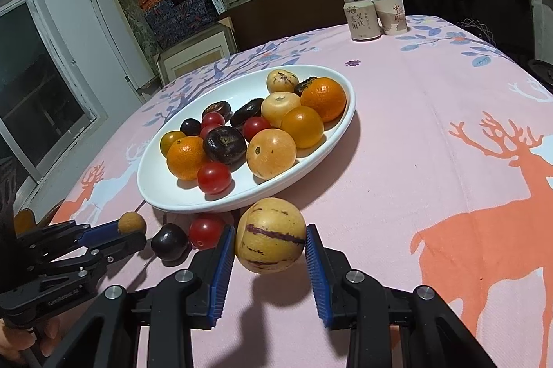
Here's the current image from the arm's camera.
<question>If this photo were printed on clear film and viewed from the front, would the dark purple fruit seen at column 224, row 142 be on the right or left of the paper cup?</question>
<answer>Left.</answer>
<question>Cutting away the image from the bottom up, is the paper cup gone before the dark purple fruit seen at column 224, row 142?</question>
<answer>No.</answer>
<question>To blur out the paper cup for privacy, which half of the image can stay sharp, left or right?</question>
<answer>Left.</answer>
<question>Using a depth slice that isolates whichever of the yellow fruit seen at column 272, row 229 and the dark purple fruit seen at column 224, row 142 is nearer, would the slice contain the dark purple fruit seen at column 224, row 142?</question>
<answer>No.</answer>
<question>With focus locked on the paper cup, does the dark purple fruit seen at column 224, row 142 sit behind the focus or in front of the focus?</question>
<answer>In front of the focus.</answer>
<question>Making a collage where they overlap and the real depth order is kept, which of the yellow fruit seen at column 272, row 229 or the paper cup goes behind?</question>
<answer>The paper cup.</answer>
